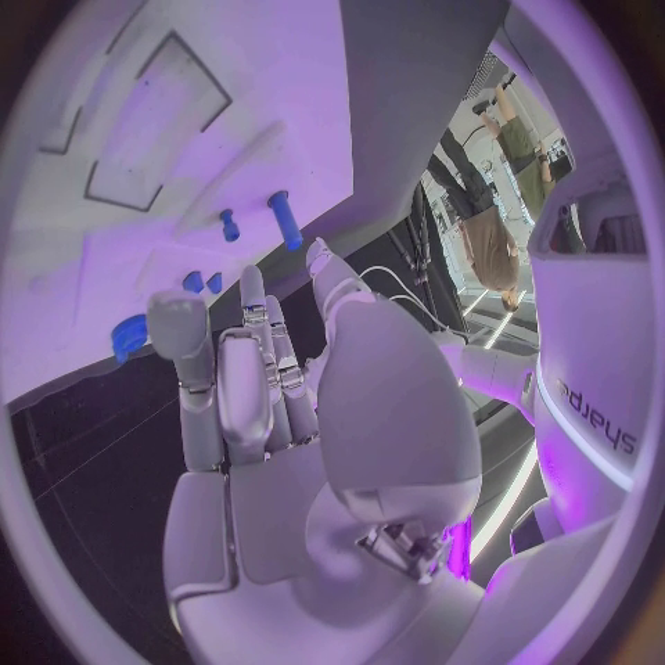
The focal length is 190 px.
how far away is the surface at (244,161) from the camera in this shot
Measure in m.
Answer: 0.099 m.
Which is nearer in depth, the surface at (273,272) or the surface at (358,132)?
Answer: The surface at (358,132).
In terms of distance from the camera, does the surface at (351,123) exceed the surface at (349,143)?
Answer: No.
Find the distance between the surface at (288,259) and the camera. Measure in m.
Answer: 0.352 m.
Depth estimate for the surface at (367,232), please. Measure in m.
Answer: 0.485 m.
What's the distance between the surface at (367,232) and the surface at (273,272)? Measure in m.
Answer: 0.281 m.
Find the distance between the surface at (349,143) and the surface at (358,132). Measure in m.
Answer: 0.011 m.
